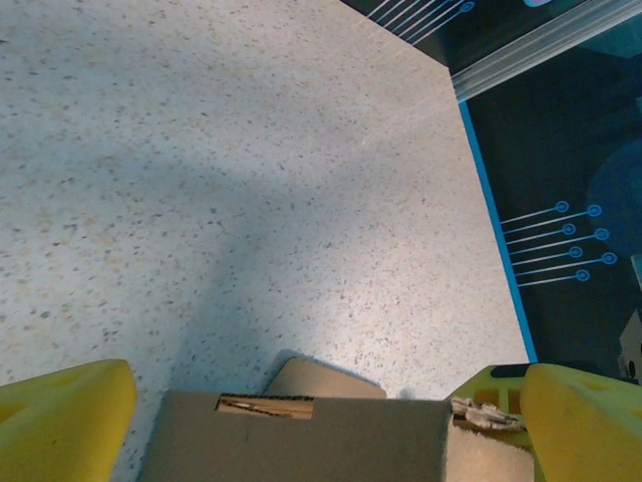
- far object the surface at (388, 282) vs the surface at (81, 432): surface at (388, 282)
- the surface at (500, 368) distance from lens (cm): 17
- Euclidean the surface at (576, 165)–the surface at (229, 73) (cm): 55
